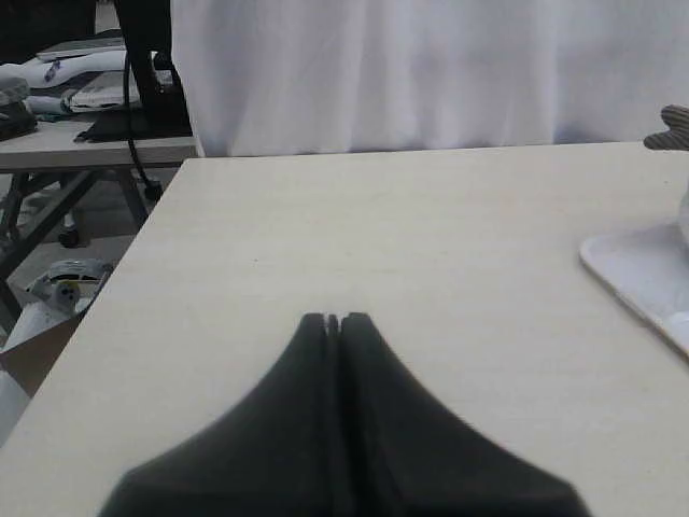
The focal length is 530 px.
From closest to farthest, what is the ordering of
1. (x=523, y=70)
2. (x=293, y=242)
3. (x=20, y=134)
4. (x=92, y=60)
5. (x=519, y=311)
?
(x=519, y=311), (x=293, y=242), (x=523, y=70), (x=20, y=134), (x=92, y=60)

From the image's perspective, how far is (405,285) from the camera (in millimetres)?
456

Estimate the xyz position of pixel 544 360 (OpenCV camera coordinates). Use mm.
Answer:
(141, 88, 374)

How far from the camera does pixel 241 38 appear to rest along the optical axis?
0.636 m

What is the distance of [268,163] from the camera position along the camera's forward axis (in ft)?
2.297

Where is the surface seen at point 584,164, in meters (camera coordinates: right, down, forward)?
(0.288, -0.084, 0.637)

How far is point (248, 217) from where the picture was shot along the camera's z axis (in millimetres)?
579

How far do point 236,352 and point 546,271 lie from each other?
26.9 cm

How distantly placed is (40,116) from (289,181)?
1.686ft

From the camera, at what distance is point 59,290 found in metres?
1.302

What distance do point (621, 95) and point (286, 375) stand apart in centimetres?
71.0

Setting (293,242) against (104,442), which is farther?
(293,242)

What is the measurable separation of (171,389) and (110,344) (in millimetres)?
80

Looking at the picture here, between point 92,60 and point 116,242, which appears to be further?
point 116,242

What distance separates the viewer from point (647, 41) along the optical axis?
635 millimetres

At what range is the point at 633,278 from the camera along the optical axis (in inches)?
17.51

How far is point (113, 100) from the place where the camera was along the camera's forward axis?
0.842 metres

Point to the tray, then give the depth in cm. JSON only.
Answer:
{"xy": [646, 269], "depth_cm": 45.3}
